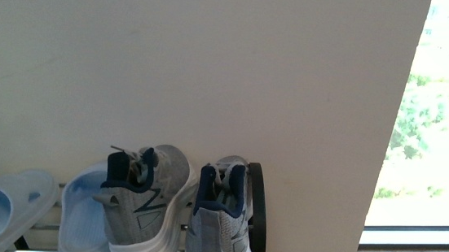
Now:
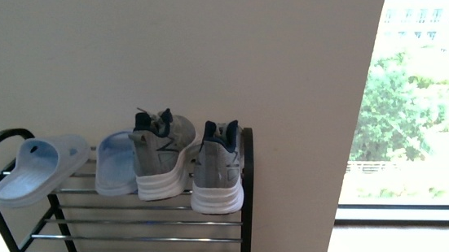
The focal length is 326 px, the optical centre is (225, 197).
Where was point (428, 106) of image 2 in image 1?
[427, 105]
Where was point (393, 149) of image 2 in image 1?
[391, 148]
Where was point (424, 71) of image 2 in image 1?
[422, 69]
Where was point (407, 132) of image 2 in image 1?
[406, 130]
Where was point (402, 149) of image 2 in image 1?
[401, 147]
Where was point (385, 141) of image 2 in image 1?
hidden
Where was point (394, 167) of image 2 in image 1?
[393, 165]
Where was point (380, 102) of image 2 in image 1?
hidden
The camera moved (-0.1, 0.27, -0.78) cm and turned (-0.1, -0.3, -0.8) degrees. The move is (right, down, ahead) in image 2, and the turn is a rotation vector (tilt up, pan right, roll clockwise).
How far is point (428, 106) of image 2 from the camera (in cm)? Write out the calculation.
In image 1: (427, 105)
Lens distortion: small
With the camera's turn undone = (427, 105) rotated by (0.1, 0.3, 0.8) degrees = (431, 107)
Disparity in x = 431 - 428 = 3 px, too small to triangulate
Depth by eye: about 105.4 cm
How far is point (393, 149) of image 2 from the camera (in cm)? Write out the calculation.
In image 1: (391, 148)
Lens distortion: small
With the camera's turn undone = (391, 148) rotated by (0.1, 0.3, 0.8) degrees = (394, 150)
Disparity in x = 394 - 393 = 1 px, too small to triangulate
Depth by eye: about 114.5 cm
